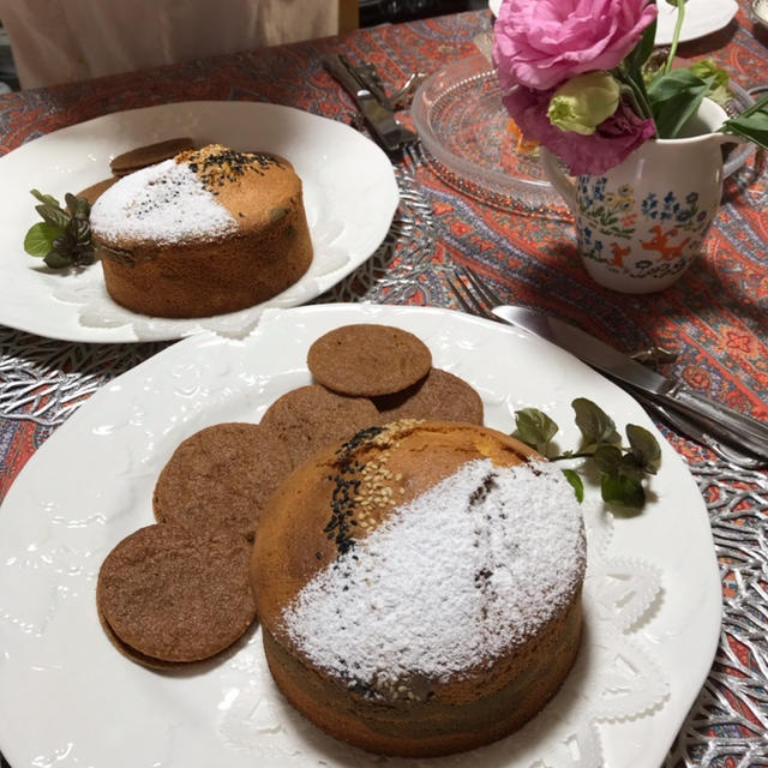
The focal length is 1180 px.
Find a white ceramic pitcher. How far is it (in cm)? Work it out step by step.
Location: (649, 207)
Endpoints: (587, 269), (726, 115)
Apparent span = sqrt((726 - 587)**2 + (269 - 115)**2) = 207 px
Actual span ~ 10.0 cm
Distance = focal length * actual span / apparent span = 1180 * 10.0 / 207 = 57.0 cm
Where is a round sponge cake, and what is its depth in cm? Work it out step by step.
Location: (421, 586)
Endpoints: (304, 713), (541, 459)
Apparent span = sqrt((541 - 304)**2 + (713 - 459)**2) = 347 px
Actual span ~ 12.5 cm
Distance = focal length * actual span / apparent span = 1180 * 12.5 / 347 = 42.5 cm
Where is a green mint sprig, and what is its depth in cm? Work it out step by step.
Location: (597, 451)
Endpoints: (515, 412), (653, 474)
Apparent span = sqrt((653 - 515)**2 + (474 - 412)**2) = 151 px
Actual span ~ 6.2 cm
Distance = focal length * actual span / apparent span = 1180 * 6.2 / 151 = 48.5 cm
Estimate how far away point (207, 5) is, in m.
0.813
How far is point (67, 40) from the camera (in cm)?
80.2
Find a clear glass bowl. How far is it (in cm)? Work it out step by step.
Location: (490, 143)
Endpoints: (413, 121), (739, 167)
Apparent span = sqrt((739 - 413)**2 + (167 - 121)**2) = 329 px
Actual span ~ 20.4 cm
Distance = focal length * actual span / apparent span = 1180 * 20.4 / 329 = 73.2 cm
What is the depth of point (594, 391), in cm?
52.1
